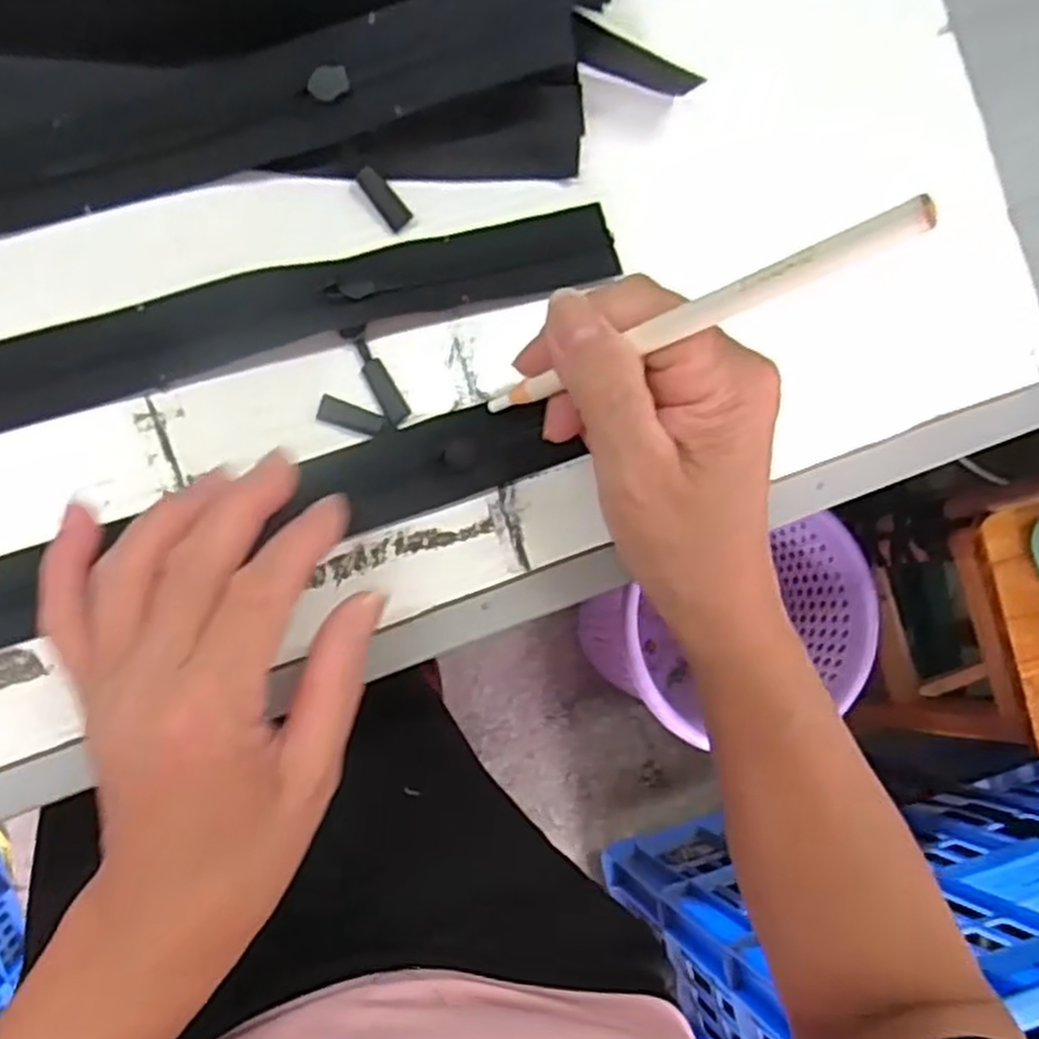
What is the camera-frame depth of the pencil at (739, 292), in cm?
24.4
